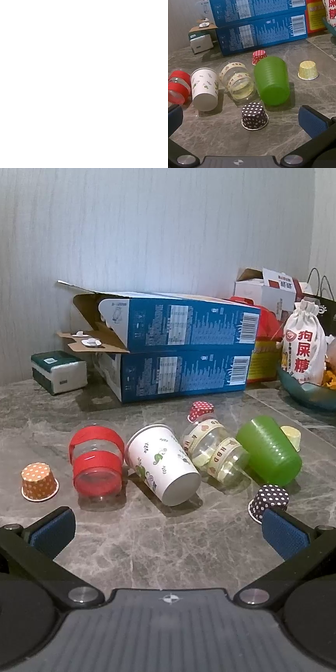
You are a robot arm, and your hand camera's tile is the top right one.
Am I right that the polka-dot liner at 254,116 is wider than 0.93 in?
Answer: Yep.
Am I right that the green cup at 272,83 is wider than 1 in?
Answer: Yep.
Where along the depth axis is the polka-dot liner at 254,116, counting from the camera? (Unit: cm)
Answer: 29.7 cm.
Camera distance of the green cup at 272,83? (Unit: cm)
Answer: 32.6 cm.
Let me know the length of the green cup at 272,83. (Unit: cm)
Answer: 10.5 cm.
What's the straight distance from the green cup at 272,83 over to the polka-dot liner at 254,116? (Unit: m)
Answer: 0.070 m.
